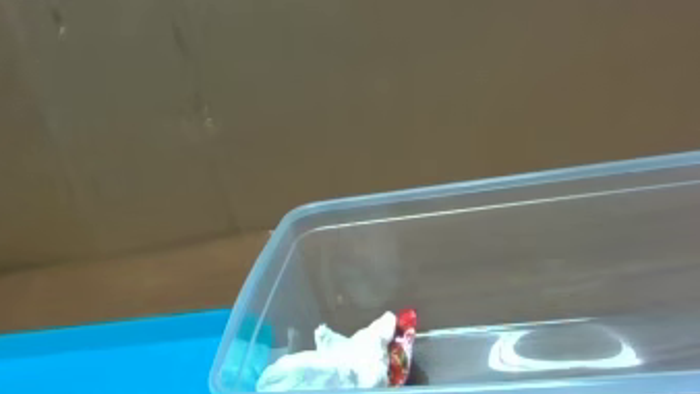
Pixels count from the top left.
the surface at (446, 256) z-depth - 16 inches
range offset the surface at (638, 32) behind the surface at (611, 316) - 6 inches
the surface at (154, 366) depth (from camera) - 18 inches
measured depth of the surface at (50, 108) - 24 inches
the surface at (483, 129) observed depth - 23 inches
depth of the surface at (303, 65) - 23 inches
